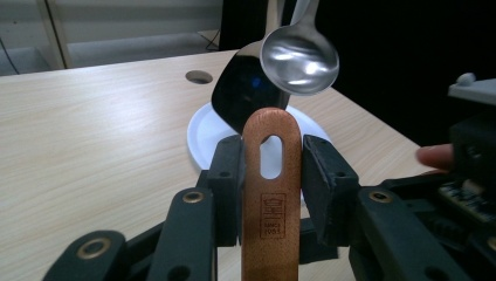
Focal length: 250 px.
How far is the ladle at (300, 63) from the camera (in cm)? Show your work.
Physical span ≈ 6.6 cm
Endpoints: (287, 25), (311, 94)
Apparent span = sqrt((311 - 287)^2 + (94 - 25)^2) = 73 px
Distance = focal length * physical span / apparent span = 250 * 6.6 / 73 = 22.6 cm
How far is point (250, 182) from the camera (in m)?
0.090
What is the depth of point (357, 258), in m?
0.068
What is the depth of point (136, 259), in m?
0.064
